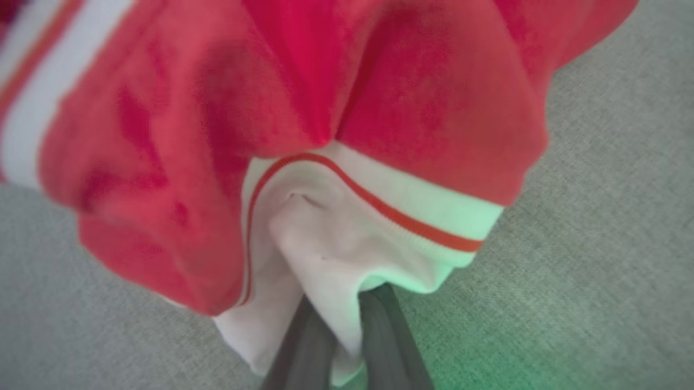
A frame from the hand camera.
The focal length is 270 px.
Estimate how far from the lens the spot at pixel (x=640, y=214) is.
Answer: 9.3 centimeters.
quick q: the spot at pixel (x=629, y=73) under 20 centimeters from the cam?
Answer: Yes.
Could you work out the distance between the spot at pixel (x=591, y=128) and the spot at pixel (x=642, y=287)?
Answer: 6.2 centimeters.
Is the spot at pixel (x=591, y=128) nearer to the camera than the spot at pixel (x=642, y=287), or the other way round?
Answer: The spot at pixel (x=642, y=287).
